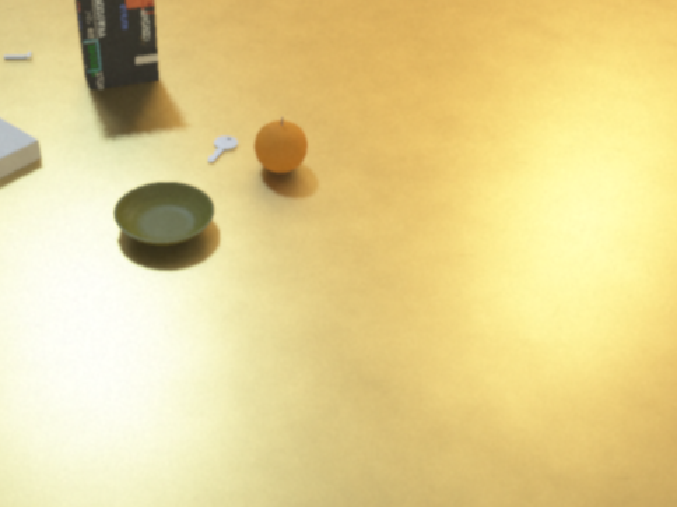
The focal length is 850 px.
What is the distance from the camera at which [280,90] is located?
44.37 inches

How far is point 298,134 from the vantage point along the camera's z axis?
3.125ft

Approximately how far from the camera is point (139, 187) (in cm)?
90.1

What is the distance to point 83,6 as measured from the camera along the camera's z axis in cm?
102.0

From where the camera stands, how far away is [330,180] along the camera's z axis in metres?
0.975

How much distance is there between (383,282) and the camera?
84.7 centimetres

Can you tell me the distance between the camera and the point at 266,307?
2.645 ft
